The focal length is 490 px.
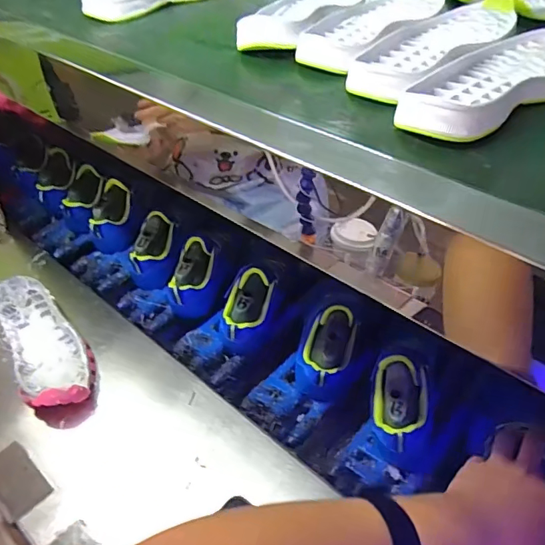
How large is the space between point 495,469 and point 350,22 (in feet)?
1.559

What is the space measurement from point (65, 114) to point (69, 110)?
13 millimetres

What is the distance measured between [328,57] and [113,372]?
0.470m

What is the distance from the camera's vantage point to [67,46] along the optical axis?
59.1cm

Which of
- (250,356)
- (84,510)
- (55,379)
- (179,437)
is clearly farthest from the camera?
(250,356)

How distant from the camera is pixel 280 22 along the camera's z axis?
0.478 metres

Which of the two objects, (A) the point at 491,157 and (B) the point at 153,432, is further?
(B) the point at 153,432

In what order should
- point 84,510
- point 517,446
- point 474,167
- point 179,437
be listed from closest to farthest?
point 474,167, point 517,446, point 84,510, point 179,437

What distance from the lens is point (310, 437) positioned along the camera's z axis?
0.592 metres

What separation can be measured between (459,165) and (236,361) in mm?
454

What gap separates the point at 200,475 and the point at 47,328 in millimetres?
322

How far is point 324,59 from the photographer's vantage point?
1.497ft

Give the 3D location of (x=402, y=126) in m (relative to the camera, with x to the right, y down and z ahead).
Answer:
(0.097, -0.108, 0.365)

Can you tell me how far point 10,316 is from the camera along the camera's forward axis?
688 mm

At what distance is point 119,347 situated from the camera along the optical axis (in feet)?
2.252

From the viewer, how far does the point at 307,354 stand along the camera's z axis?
2.030ft

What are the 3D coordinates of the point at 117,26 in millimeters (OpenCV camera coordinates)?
(-185, -293, 606)

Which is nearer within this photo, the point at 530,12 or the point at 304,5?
the point at 530,12

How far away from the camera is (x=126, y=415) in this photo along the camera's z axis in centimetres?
60.2

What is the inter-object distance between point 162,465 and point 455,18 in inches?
22.76

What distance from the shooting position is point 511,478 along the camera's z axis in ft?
1.325

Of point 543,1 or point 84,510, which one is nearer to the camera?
point 84,510

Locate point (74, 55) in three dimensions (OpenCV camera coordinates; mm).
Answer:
(-233, -255, 596)
